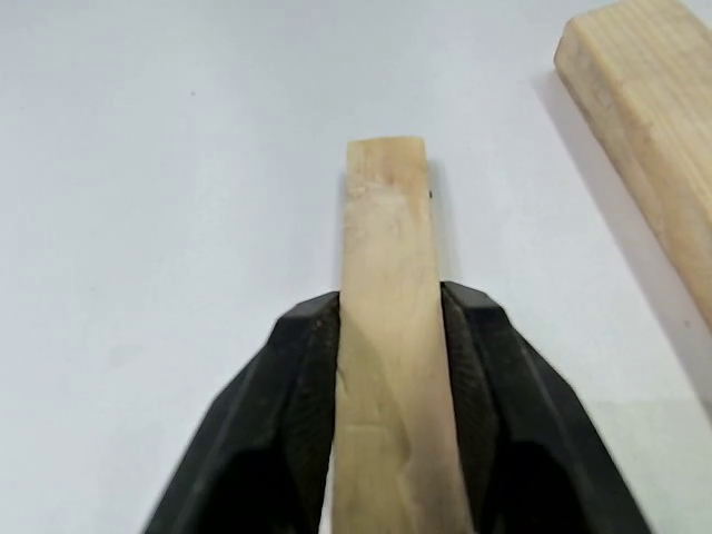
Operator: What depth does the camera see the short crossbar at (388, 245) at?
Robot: 3.9 in
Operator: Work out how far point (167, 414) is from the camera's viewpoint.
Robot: 3.9 in
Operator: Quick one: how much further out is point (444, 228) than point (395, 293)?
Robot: 1.0 in
